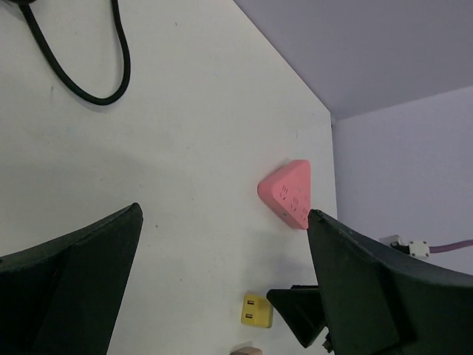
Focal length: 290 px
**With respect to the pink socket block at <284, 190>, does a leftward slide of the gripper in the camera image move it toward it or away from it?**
away from it

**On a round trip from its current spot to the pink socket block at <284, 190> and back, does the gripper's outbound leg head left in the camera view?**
no

